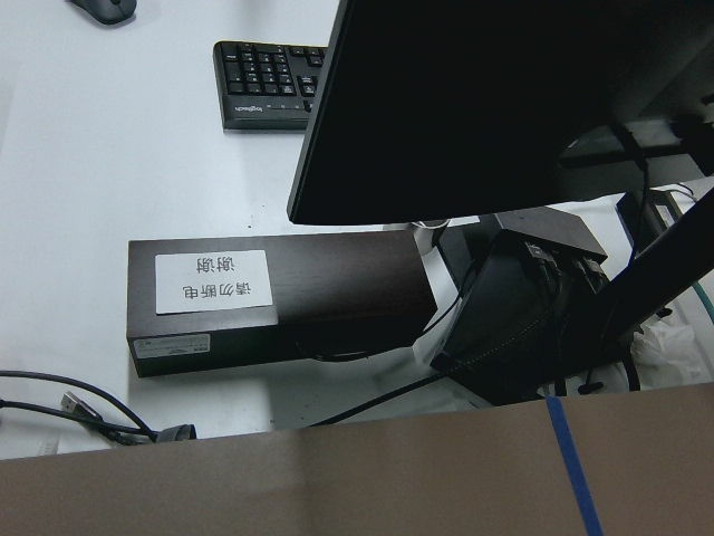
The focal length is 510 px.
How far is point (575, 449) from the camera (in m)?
0.330
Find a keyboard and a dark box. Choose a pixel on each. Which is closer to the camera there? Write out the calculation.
Keyboard: at (269, 67), depth ≈ 61.2 cm
Dark box: at (280, 300), depth ≈ 38.1 cm
Comparison: 38.1 < 61.2
Closer: dark box
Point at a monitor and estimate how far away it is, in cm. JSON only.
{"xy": [502, 102], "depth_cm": 28.7}
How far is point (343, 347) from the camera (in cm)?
41.7
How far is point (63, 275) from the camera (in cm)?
42.1
